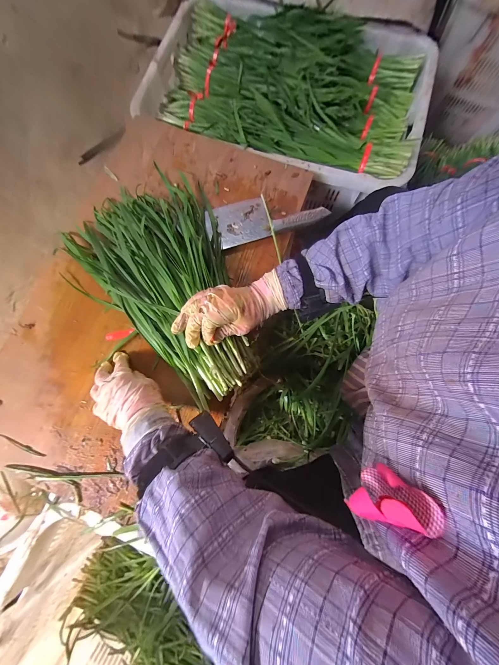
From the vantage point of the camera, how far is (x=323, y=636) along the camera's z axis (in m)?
0.129

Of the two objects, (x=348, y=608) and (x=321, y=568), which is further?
(x=321, y=568)

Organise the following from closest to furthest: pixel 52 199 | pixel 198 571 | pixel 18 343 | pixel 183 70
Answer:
pixel 198 571, pixel 18 343, pixel 183 70, pixel 52 199

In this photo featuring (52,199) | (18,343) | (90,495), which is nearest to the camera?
(90,495)

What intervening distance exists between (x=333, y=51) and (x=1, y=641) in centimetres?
126.9

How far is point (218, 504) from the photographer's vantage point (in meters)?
0.213

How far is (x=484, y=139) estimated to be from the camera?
65.1 cm

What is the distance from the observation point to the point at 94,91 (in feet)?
3.180

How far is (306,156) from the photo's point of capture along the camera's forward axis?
498mm

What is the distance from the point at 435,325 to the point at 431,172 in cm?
87.0

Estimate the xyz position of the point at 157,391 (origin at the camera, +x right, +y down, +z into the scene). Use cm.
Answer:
(-14.0, 9.0, 35.8)

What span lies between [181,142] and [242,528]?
2.160ft

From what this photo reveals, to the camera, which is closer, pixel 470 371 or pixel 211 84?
pixel 470 371

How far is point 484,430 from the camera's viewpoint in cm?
14.8

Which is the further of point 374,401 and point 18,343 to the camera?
point 18,343

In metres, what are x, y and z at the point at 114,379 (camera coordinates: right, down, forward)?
(-0.202, 0.070, 0.349)

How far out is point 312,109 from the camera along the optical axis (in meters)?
0.510

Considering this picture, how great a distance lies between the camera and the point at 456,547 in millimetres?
130

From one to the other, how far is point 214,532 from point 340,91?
773 millimetres

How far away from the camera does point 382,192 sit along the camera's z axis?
403 millimetres

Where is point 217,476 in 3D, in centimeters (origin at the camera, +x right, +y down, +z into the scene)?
(-3.3, 14.8, 24.0)

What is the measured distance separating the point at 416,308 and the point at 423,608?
0.207 meters

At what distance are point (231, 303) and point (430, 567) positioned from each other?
292mm
